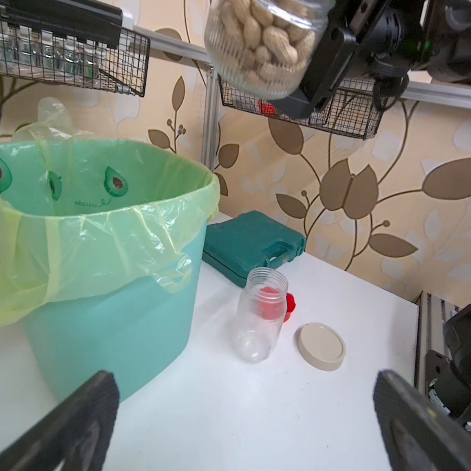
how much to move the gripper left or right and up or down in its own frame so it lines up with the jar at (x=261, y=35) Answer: 1.0cm to the right / 12.1cm up.
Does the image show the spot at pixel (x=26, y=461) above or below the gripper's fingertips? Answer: Below.
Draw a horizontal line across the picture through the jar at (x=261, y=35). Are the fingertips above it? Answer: No.
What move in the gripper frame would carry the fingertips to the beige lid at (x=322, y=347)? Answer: 12.7cm to the right / 27.1cm down / 25.2cm forward.
